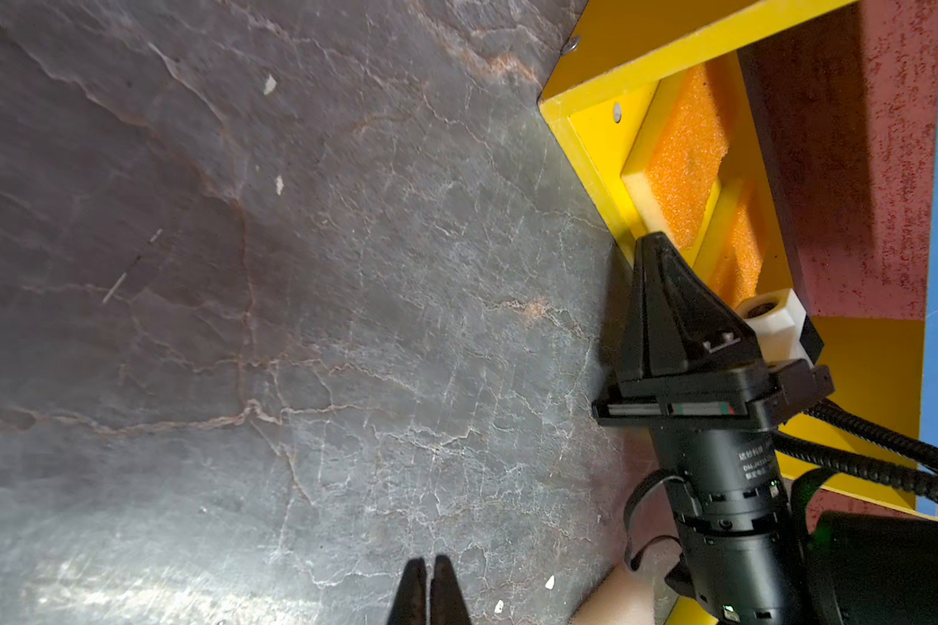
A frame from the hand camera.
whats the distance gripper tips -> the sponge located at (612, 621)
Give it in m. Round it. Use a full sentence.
Measured from the fingertips, the sponge located at (612, 621) is 0.26 meters away.
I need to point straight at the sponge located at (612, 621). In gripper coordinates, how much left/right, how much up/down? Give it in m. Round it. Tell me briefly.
Move 0.13 meters right and 0.19 meters down.
